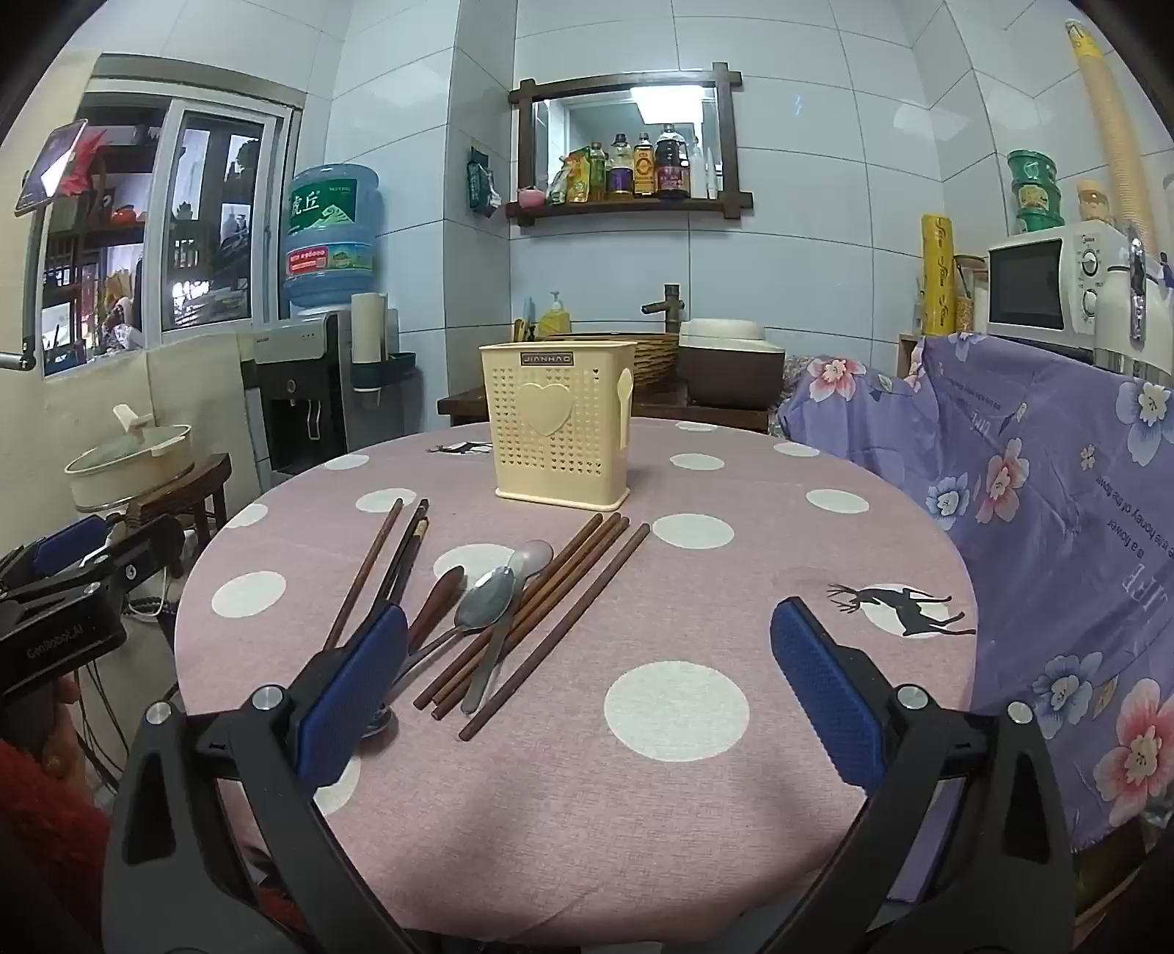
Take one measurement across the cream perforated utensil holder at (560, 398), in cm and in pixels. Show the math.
True size ≈ 15.8 cm
Opposite edges: (555, 504), (557, 341)
Size in pixels = √((557 - 555)² + (504 - 341)²) = 163 px
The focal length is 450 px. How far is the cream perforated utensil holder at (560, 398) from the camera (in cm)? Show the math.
Depth = focal length · true size / size in pixels = 450 · 15.8 / 163 = 43.6 cm
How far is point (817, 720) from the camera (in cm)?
7.7
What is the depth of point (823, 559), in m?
0.324
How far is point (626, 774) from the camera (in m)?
0.161
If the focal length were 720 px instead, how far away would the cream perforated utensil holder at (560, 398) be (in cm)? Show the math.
Depth = focal length · true size / size in pixels = 720 · 15.8 / 163 = 69.8 cm
